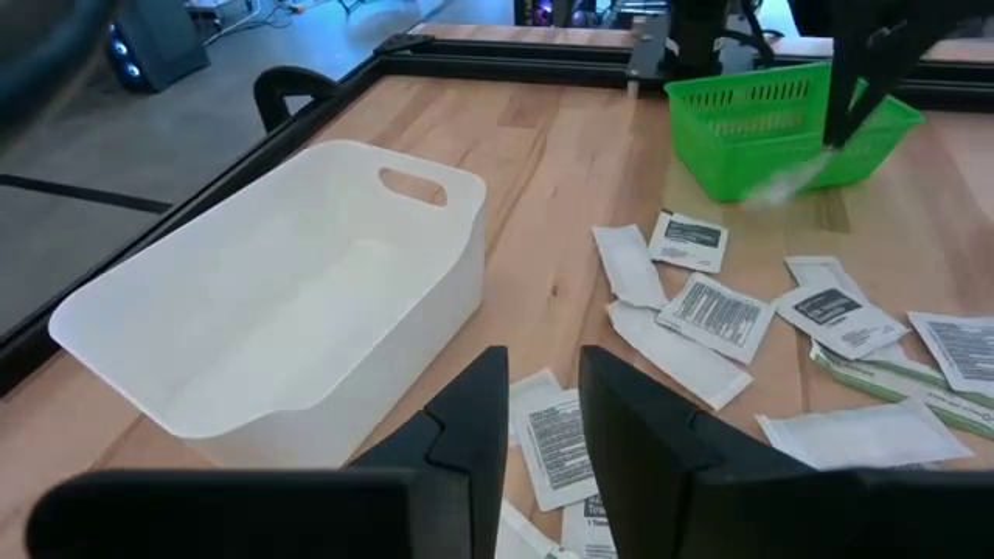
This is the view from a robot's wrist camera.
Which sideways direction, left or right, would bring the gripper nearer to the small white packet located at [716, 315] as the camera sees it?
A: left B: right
B

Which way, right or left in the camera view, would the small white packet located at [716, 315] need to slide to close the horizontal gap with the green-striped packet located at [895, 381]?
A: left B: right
B

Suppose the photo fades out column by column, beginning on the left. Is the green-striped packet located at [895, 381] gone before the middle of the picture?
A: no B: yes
A

